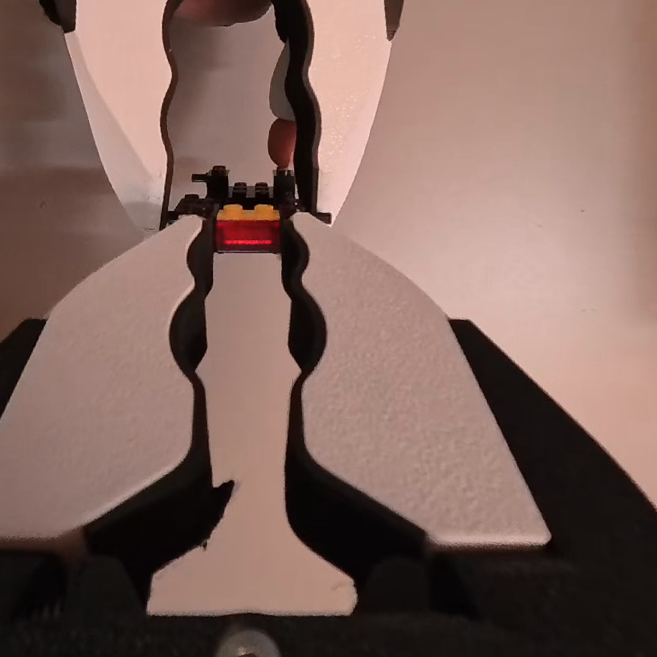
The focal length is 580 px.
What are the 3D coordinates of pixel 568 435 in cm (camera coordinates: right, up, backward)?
(3.0, -1.3, -8.3)

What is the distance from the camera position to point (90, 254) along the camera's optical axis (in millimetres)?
271

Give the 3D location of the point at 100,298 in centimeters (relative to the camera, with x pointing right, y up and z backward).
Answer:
(-4.0, 0.6, -9.5)

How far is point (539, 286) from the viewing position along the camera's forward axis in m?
0.316

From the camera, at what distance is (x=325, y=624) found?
0.057 meters

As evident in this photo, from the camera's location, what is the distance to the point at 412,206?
295 millimetres

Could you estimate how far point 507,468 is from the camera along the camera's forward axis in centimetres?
7.7

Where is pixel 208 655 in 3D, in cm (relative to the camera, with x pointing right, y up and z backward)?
(-1.1, -2.8, -5.3)

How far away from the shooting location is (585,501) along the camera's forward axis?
2.96 inches

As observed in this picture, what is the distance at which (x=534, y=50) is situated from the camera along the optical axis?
0.290 m

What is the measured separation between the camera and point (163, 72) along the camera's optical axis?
0.430 ft

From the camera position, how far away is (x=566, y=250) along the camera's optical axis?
31.5 cm
